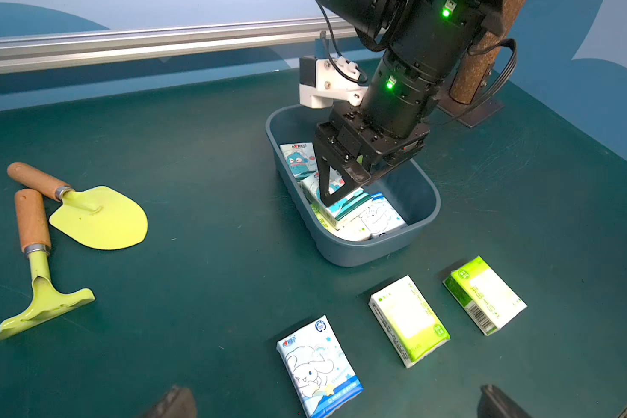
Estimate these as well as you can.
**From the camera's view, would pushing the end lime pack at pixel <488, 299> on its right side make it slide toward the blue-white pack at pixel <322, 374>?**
Yes.

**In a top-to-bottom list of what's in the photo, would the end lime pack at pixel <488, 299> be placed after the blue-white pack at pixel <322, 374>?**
No.

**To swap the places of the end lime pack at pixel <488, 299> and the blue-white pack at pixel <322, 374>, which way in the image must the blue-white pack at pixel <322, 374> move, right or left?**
Right.

